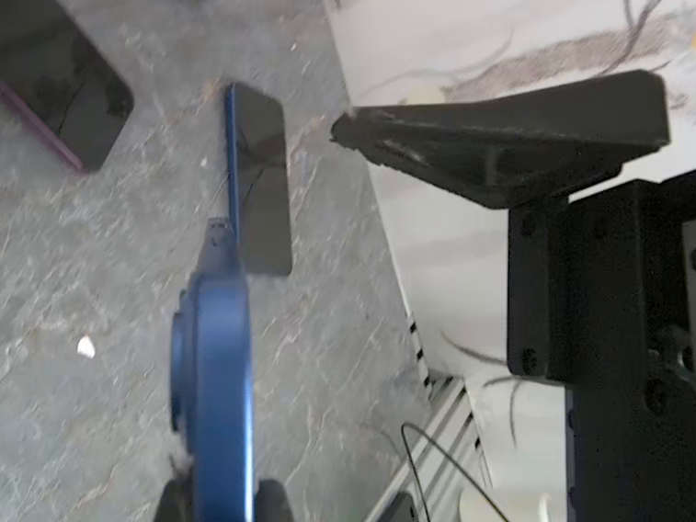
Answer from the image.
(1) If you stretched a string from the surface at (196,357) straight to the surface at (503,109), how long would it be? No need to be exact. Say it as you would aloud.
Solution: Five inches.
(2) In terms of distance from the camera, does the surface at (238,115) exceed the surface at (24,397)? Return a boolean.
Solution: True
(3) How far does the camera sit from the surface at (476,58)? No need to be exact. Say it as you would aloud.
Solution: Twenty-eight inches.
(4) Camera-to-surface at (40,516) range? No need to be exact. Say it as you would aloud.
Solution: Twelve inches.
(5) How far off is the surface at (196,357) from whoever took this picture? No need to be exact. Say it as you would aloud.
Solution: Three inches.
